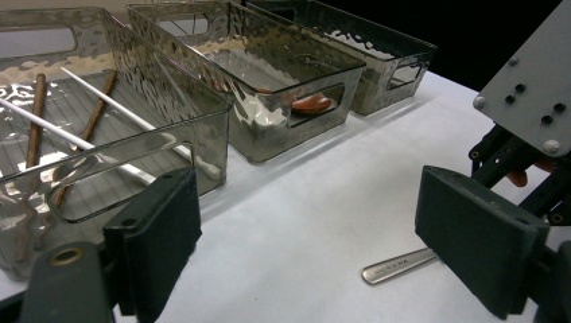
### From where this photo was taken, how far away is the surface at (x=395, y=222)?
approx. 25 cm

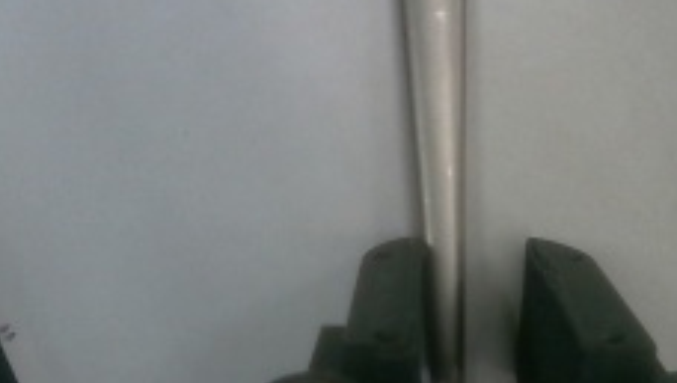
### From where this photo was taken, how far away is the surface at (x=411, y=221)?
approx. 11 cm

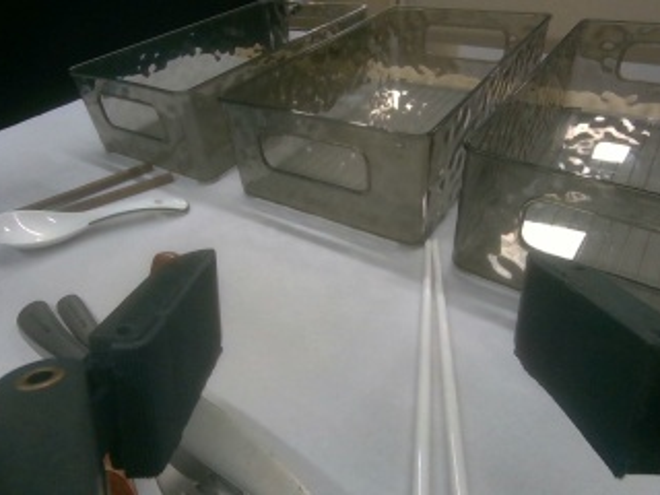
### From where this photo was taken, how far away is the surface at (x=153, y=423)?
approx. 7 cm

